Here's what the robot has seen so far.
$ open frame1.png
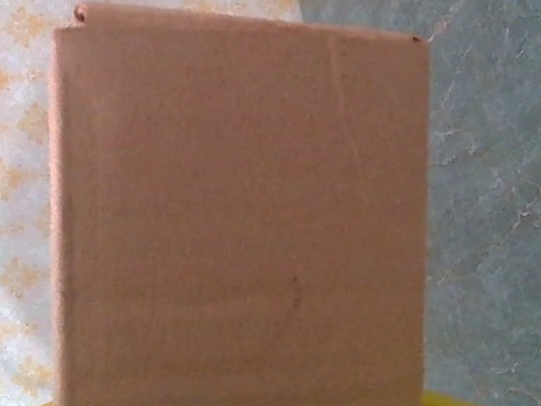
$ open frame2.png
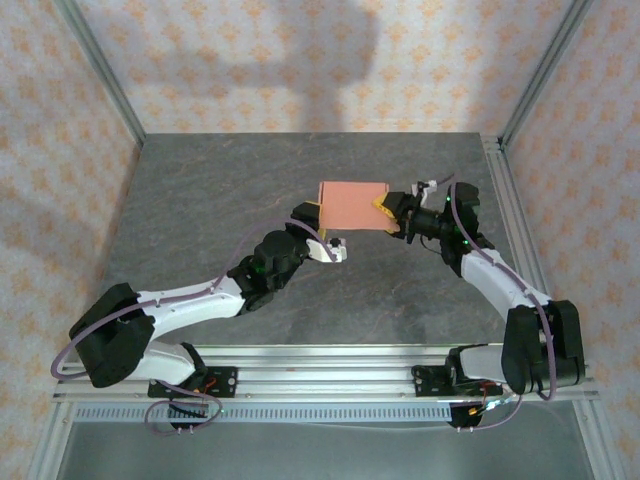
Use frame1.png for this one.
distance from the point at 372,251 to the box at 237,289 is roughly 1.6cm
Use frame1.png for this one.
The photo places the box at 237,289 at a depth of 6.2cm.
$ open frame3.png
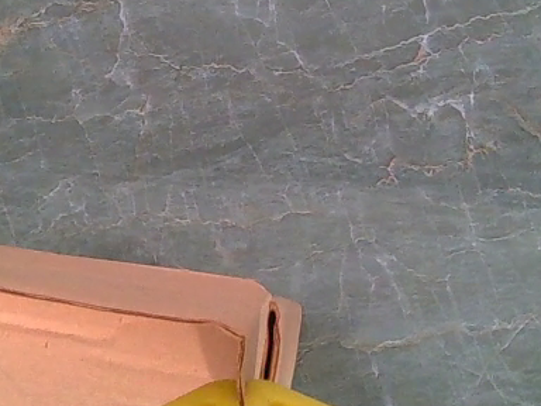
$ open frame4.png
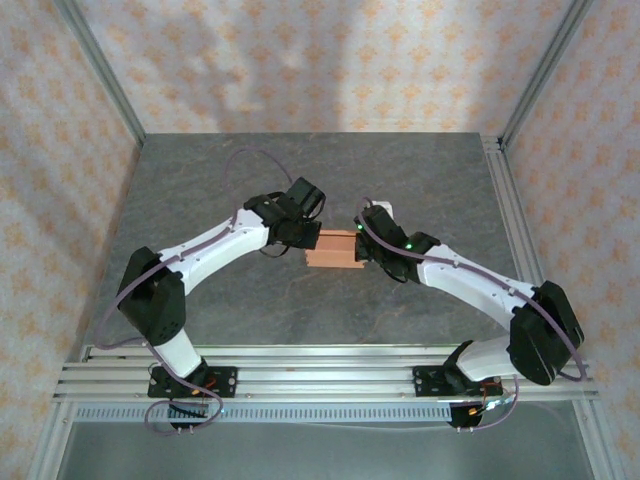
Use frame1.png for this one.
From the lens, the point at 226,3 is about 82.6cm away.
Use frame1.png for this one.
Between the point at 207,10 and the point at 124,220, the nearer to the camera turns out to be the point at 124,220.
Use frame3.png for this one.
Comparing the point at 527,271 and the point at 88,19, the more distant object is the point at 88,19.
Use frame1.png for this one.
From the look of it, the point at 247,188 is 6.1cm from the camera.
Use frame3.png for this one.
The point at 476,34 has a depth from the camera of 23.7cm.
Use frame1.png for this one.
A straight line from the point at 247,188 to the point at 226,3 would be 82.4cm long.
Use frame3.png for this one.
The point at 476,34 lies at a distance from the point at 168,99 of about 13.5cm.
